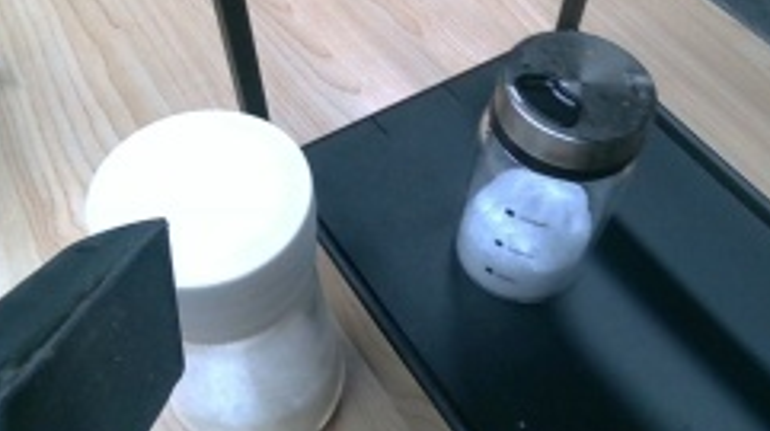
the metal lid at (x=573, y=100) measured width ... 50 mm.
